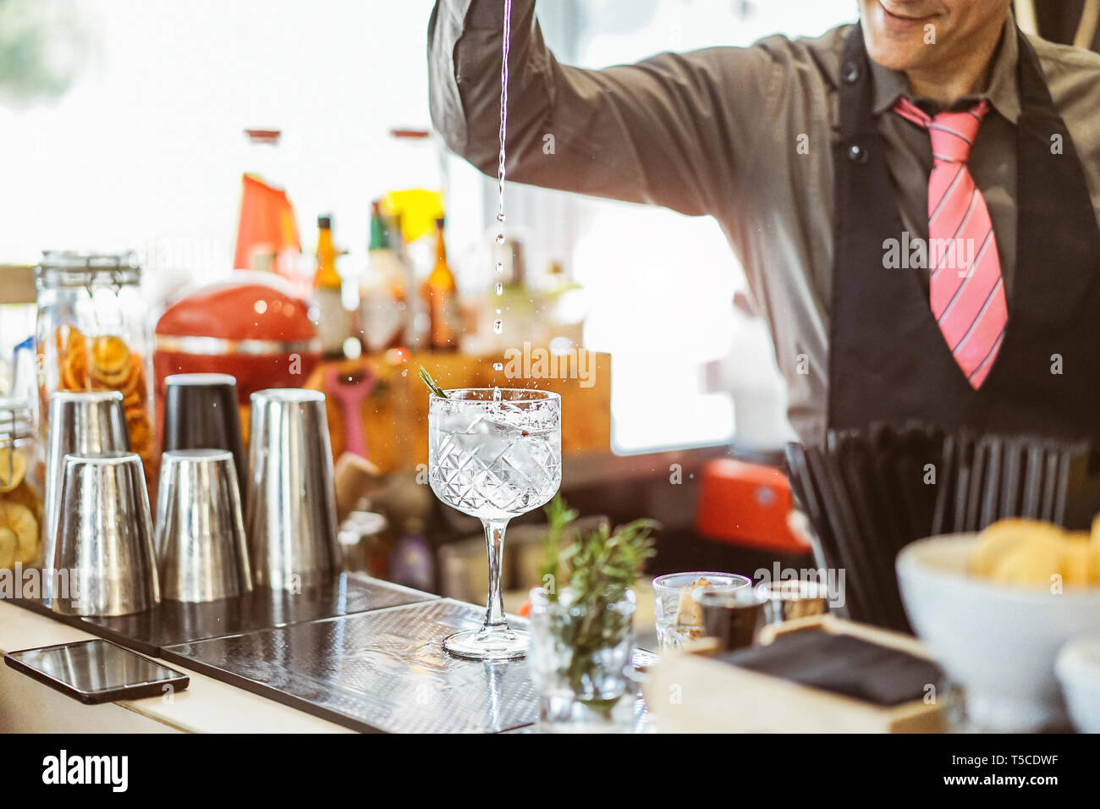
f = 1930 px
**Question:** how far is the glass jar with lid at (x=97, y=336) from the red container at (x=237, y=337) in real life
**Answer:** About 0.5 ft.

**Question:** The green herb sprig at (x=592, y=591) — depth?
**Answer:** About 4.3 ft.

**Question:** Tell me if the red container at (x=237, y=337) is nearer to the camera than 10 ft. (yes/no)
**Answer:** Yes.

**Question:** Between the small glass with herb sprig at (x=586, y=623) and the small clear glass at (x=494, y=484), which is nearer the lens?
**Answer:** The small glass with herb sprig.

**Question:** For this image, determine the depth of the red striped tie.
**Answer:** About 6.3 ft.

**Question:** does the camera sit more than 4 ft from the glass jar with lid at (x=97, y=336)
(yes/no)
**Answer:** Yes.

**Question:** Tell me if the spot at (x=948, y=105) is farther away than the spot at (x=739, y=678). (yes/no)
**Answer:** Yes.

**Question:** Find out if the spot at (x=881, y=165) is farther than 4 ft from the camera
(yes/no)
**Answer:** Yes.

